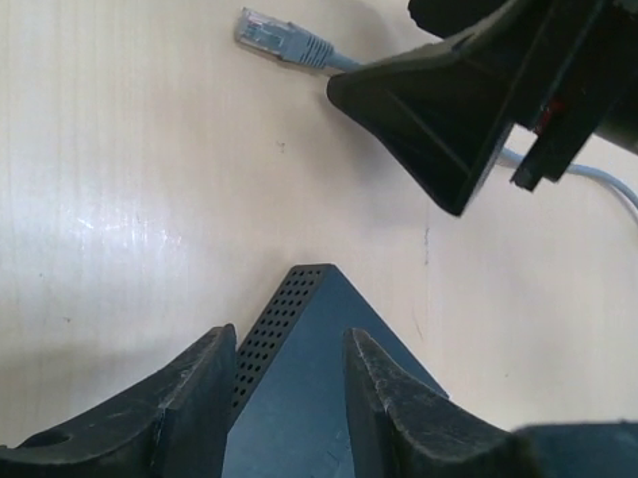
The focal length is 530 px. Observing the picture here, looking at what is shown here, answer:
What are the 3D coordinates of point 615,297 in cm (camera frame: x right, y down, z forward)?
(25.3, 5.0, 44.9)

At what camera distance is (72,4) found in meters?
0.174

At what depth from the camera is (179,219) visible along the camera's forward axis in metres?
0.191

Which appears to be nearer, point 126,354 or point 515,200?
point 126,354

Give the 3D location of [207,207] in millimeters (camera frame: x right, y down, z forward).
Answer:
(-42, -12, 200)

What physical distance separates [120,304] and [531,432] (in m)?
0.163

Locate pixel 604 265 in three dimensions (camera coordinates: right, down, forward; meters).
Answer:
(0.236, 0.022, 0.438)

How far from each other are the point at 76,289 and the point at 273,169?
0.092 metres

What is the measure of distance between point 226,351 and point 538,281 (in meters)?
0.286

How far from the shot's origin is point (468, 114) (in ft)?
0.624

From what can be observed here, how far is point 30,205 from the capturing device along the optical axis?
6.27 inches

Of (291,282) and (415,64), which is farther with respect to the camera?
(291,282)

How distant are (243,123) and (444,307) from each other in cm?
15.0

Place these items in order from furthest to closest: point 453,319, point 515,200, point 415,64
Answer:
point 515,200 → point 453,319 → point 415,64

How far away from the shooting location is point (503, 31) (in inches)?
6.23

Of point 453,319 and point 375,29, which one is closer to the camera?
point 375,29

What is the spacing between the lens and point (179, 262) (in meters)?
0.190

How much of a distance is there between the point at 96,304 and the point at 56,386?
0.028m

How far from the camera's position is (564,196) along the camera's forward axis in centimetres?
39.5

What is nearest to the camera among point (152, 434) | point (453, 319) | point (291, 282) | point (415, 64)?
point (152, 434)

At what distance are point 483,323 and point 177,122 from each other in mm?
213

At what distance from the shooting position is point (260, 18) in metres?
0.212

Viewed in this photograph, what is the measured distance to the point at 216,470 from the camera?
4.70 inches
